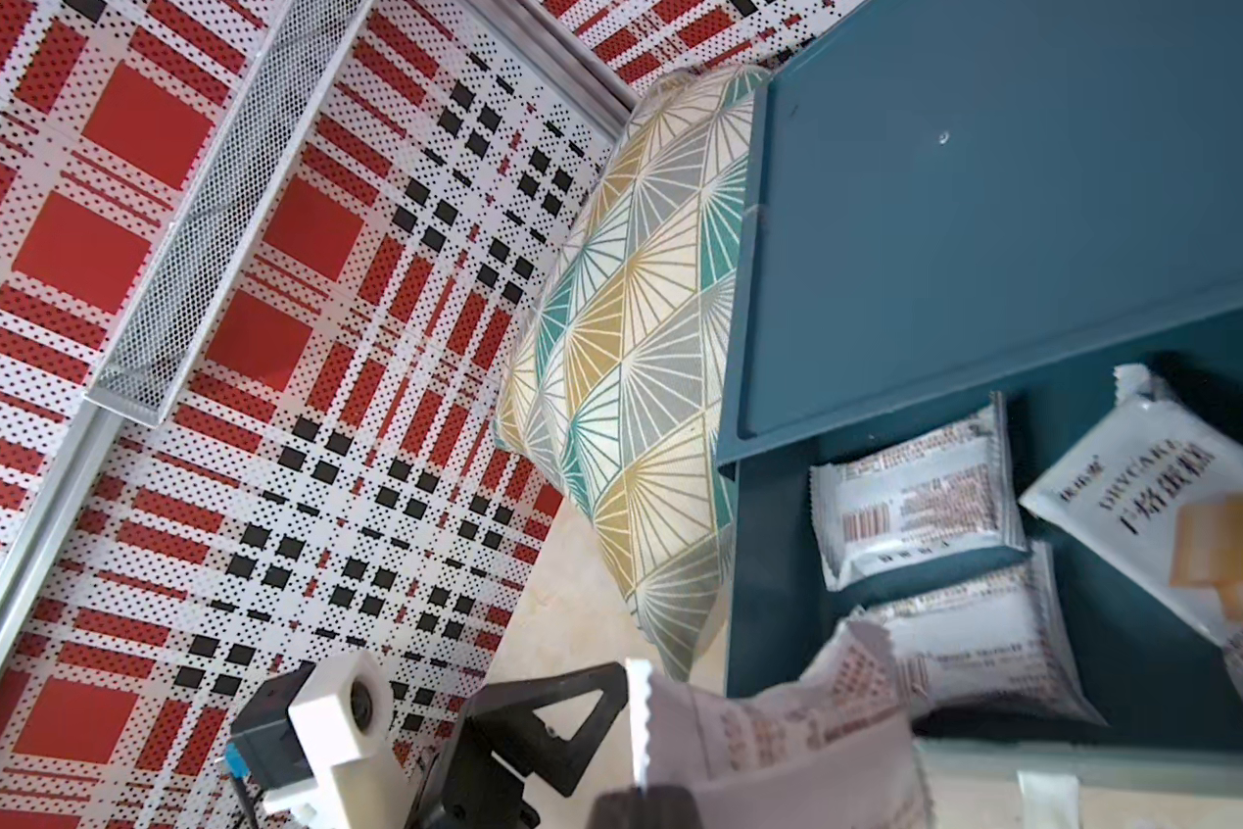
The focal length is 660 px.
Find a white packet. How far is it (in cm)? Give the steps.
Pixel: (907, 505)
Edges: (812, 514), (1010, 470)
Size in pixels = √((1010 − 812)² + (514 − 470)²) = 203 px
True size ≈ 7.7 cm
Depth = focal length × true size / size in pixels = 660 × 7.7 / 203 = 25.0 cm
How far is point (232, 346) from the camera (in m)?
0.619
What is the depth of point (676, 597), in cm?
43.1
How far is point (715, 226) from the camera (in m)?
0.449
